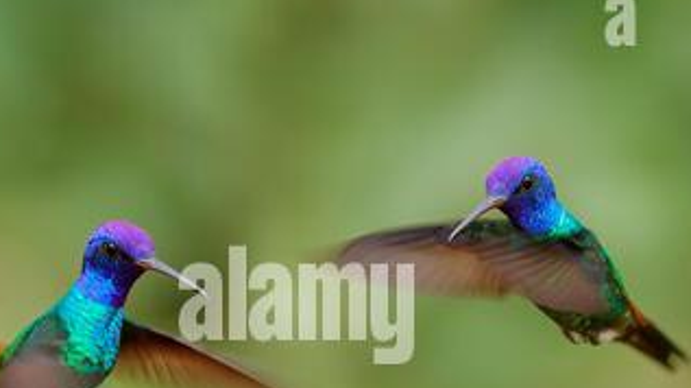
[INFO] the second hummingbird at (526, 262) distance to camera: 608 mm.
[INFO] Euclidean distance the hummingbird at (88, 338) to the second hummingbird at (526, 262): 115 mm.
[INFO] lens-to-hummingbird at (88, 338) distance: 595 mm.
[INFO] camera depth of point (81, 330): 597 mm.
